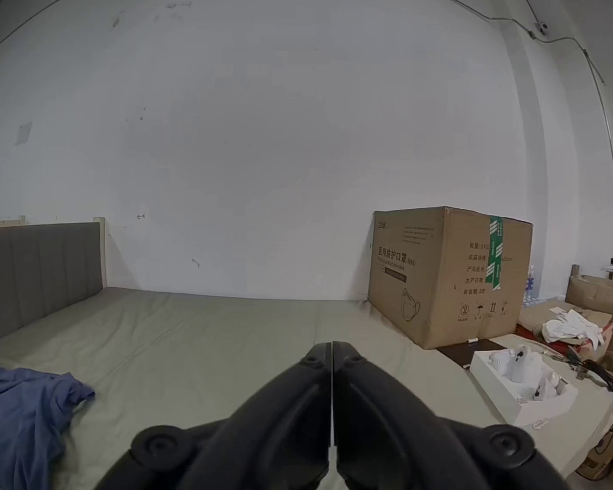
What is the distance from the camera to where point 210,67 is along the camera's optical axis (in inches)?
42.63

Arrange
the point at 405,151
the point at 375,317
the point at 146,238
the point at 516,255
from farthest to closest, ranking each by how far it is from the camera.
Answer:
the point at 405,151 > the point at 146,238 > the point at 375,317 > the point at 516,255

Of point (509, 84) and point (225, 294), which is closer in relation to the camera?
point (225, 294)

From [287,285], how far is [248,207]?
445 millimetres

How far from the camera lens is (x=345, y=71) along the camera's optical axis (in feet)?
3.87

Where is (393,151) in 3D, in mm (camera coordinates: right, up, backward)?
(481, 530, -1265)

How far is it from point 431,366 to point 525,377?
0.952 feet

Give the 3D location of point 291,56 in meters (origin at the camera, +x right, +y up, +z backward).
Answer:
(-0.111, 1.072, -1.134)

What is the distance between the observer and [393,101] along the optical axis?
1.23 meters

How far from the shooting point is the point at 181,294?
1156 mm

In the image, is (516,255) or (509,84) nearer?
(516,255)

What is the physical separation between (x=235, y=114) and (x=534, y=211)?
90.00 inches

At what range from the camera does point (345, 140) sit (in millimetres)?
1226

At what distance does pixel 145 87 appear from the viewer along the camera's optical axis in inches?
40.80

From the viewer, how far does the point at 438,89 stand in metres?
1.26

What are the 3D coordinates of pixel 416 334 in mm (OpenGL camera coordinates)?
(395, -329, -793)

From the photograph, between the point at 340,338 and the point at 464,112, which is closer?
the point at 340,338

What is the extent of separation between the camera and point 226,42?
1073 millimetres

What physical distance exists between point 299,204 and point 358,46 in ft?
3.53

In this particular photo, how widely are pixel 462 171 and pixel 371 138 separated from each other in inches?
26.35

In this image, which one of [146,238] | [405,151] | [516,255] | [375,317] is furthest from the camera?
[405,151]

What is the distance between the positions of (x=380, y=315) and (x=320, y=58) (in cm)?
143.6

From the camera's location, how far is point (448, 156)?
1313 mm
